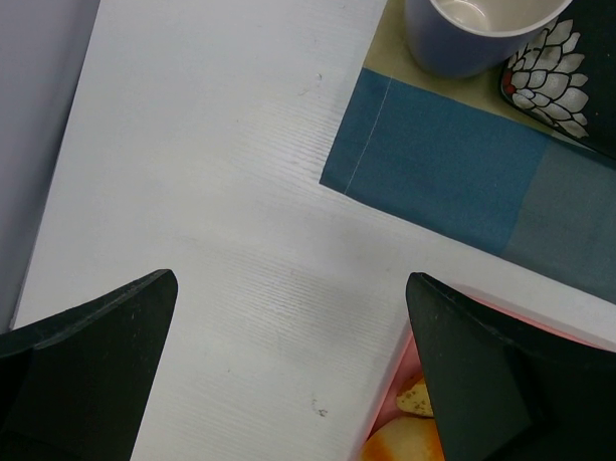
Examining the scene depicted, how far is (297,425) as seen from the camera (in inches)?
12.77

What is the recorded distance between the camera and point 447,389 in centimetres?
10.9

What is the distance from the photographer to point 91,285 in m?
0.340

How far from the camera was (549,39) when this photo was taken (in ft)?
0.884

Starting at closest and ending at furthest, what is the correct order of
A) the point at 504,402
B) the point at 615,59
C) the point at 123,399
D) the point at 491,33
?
the point at 504,402 → the point at 123,399 → the point at 491,33 → the point at 615,59

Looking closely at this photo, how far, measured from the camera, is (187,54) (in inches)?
12.41

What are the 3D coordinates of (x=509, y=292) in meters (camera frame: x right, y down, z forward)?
(0.152, 0.047, 0.295)

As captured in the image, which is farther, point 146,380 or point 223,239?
point 223,239

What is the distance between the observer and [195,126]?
0.318 m

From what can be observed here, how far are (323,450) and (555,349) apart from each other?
0.297 m

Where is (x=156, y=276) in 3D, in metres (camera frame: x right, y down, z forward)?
(-0.052, 0.016, 0.134)

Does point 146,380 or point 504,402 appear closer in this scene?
point 504,402

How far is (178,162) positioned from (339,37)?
0.160 meters

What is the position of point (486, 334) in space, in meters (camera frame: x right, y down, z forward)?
(0.040, 0.023, 0.086)

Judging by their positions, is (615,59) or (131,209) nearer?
(615,59)

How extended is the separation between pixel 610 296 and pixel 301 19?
0.310m

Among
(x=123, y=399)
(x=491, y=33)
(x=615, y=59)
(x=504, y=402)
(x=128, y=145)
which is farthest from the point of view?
(x=128, y=145)

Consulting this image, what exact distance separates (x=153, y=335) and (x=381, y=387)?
0.234 meters

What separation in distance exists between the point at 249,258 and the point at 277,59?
0.158 m

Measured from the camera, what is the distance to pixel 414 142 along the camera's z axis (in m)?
0.294

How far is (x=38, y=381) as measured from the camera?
0.241ft

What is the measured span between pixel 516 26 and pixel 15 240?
16.88 inches

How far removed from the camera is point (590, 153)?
0.279m
